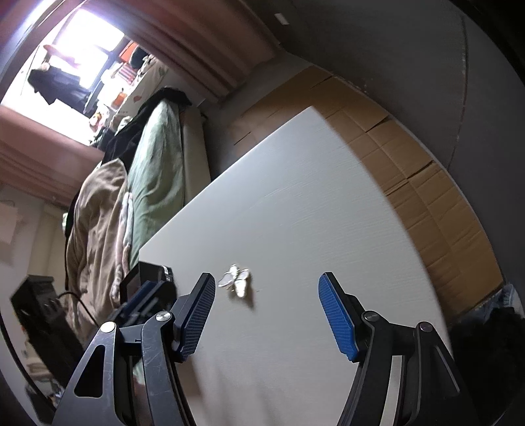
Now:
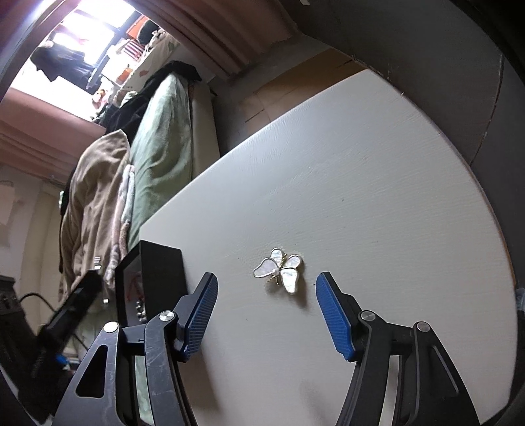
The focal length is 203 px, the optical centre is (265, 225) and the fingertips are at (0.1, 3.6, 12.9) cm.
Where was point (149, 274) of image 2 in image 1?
[147, 288]
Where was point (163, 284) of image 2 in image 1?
[158, 295]
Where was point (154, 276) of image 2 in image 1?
[151, 290]
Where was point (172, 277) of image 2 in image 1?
[164, 290]
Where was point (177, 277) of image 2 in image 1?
[169, 290]
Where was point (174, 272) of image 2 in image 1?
[167, 286]
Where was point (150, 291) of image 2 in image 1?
[148, 303]
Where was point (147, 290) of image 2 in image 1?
[146, 302]
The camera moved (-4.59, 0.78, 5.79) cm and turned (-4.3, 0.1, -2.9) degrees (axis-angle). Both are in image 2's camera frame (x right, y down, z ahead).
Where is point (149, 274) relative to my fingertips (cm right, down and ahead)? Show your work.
Same point in image 1: (147, 288)
Lens distortion: too large to triangulate
Depth by eye ≈ 18.3 cm
Right of the camera ≈ -12.1 cm
Down from the camera ≈ 5.1 cm
From the fingertips = (right, down, depth) - fingertips = (-12.1, 5.1, 18.3) - (0.1, 3.6, 12.9) = (-12.2, 1.5, 5.4) cm
If I closed now, would that point be between the fingertips? no
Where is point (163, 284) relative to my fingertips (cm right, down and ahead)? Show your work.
Same point in image 1: (158, 295)
Lens distortion: too large to triangulate
Depth by eye ≈ 19.3 cm
Right of the camera ≈ -11.0 cm
Down from the camera ≈ 6.3 cm
From the fingertips = (right, down, depth) - fingertips = (-11.0, 6.3, 19.3) - (0.1, 3.6, 12.9) = (-11.1, 2.7, 6.4) cm
If I closed now, would that point be between the fingertips? no
